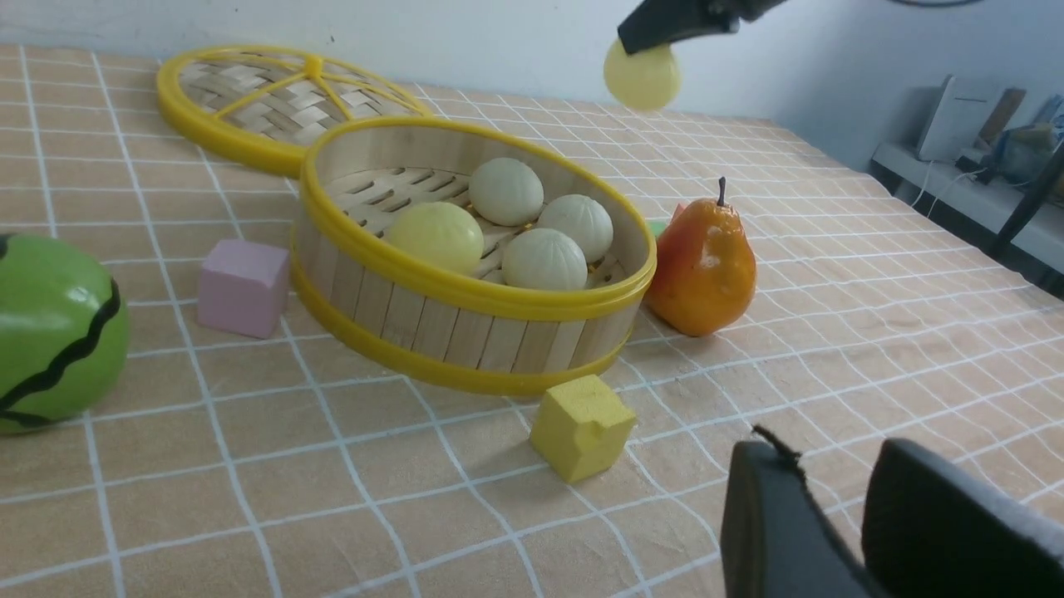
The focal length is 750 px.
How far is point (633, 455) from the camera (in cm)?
39.9
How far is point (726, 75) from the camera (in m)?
1.041
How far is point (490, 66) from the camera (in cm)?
83.3
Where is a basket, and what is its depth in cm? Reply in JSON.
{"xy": [470, 333], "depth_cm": 38.3}
